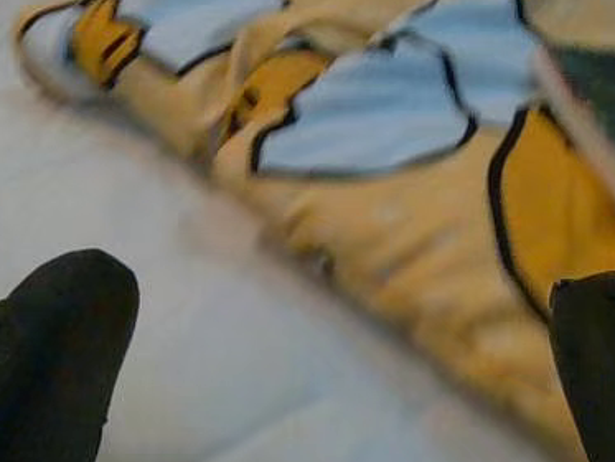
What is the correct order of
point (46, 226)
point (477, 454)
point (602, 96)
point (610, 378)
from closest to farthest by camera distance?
point (610, 378), point (477, 454), point (602, 96), point (46, 226)

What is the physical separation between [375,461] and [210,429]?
0.234ft

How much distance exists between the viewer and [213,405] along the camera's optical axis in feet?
0.953

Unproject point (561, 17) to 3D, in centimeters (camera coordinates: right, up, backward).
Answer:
(13.5, 11.4, -36.3)

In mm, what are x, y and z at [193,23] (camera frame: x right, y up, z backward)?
(-65, 119, -388)

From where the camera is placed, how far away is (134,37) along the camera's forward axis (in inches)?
15.03

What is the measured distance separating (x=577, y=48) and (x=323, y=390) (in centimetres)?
21.7

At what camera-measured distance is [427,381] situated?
280mm

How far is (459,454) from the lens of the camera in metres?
0.261

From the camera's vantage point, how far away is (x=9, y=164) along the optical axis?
0.428 meters

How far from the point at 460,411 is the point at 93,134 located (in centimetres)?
29.6

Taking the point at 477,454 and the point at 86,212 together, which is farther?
the point at 86,212

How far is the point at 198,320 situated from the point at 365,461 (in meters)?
0.102

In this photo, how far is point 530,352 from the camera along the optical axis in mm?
237

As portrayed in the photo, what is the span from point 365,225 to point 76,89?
0.254 m

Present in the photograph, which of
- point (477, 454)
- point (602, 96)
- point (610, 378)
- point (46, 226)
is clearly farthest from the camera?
point (46, 226)

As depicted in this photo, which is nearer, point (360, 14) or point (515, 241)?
point (515, 241)

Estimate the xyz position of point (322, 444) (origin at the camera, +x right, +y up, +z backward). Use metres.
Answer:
(0.006, -0.087, -0.274)

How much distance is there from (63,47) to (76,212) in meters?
0.109

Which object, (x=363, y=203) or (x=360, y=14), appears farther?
(x=360, y=14)

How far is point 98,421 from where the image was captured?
3.49 inches

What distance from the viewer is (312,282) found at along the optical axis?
31.9 cm

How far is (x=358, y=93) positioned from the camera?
12.72 inches
